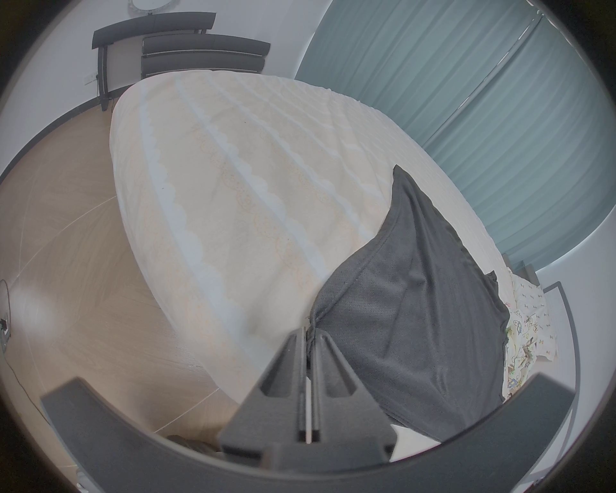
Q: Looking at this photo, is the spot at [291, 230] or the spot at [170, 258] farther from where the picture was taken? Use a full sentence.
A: Of the spot at [291, 230] and the spot at [170, 258], the camera is farther from the spot at [291, 230].
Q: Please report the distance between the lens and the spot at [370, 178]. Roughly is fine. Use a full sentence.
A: The camera is separated from the spot at [370, 178] by 249 mm.
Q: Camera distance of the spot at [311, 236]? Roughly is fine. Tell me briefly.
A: The depth at the spot at [311, 236] is 146 mm.
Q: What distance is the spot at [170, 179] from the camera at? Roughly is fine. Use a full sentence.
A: The camera sees the spot at [170, 179] at a depth of 115 mm.
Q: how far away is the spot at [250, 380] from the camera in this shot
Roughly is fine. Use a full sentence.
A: The estimated depth of the spot at [250, 380] from the camera is 85 mm.
